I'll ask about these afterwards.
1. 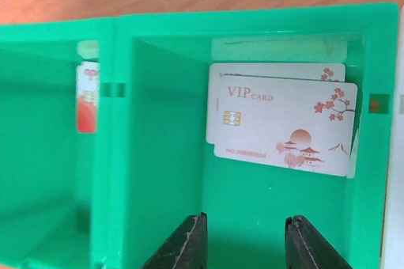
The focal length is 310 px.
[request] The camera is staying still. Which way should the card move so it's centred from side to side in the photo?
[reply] left
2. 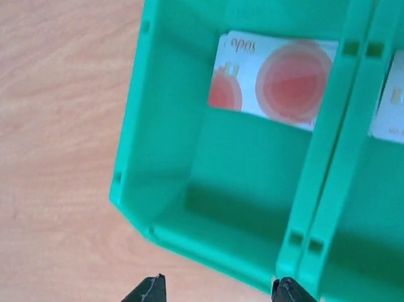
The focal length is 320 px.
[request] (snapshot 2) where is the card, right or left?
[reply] right
